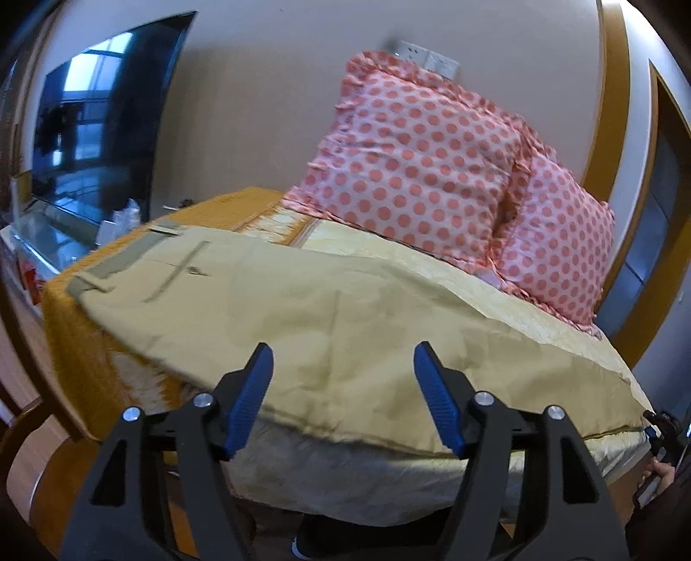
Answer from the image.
<question>Going by depth from the camera, is the spot at pixel [504, 85] the nearer one relative to the spot at pixel [297, 319]? Reply YES or NO.</question>
<answer>NO</answer>
<question>How much is the distance from the spot at pixel [420, 296] to the spot at pixel [220, 104] (millimeters)?</question>
<answer>748 mm</answer>
<question>Any khaki pants in view? Reply YES or NO.</question>
<answer>YES</answer>
